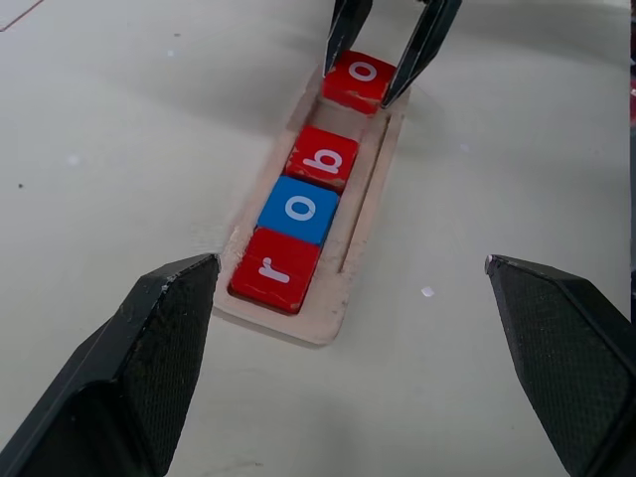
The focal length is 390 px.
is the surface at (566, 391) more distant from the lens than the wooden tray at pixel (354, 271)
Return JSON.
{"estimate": false}
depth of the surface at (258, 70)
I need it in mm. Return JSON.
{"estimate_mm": 235}
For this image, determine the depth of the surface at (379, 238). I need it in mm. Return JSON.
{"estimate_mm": 187}
